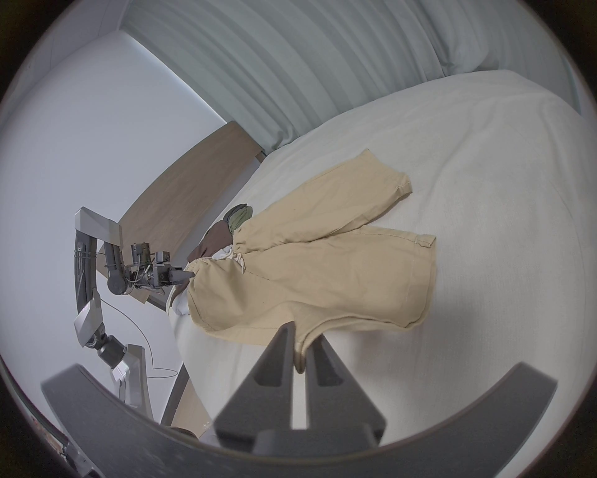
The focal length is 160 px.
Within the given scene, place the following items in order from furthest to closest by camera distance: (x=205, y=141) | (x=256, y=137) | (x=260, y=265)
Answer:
(x=256, y=137) → (x=205, y=141) → (x=260, y=265)

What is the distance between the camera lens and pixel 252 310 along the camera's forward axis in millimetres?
250

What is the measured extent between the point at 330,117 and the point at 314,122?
13.2cm

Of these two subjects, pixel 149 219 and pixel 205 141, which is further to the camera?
pixel 205 141

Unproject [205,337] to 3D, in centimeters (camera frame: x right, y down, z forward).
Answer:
(-21.8, 22.9, 31.6)

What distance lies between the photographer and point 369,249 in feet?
0.630

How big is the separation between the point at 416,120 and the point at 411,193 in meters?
0.339

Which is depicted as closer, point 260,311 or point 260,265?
point 260,311

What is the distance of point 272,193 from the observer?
61.2 cm

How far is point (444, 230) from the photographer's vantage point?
149 mm

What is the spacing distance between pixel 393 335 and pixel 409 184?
0.199 m

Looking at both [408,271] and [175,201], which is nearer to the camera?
[408,271]

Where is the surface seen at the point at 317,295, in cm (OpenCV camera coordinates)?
(2.5, 7.0, 19.8)

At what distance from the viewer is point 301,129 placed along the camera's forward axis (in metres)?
1.118

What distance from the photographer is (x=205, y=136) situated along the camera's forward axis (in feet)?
3.537

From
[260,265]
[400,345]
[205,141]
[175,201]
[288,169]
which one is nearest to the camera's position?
[400,345]

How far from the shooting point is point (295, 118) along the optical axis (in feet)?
3.467

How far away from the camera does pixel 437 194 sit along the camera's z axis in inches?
6.96

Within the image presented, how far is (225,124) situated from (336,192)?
4.799 ft

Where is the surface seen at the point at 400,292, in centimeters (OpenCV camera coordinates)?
(10.3, 5.2, 14.0)

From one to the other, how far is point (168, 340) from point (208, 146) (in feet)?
4.649

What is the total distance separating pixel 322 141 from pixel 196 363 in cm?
93.2

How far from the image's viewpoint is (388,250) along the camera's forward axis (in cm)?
17.4
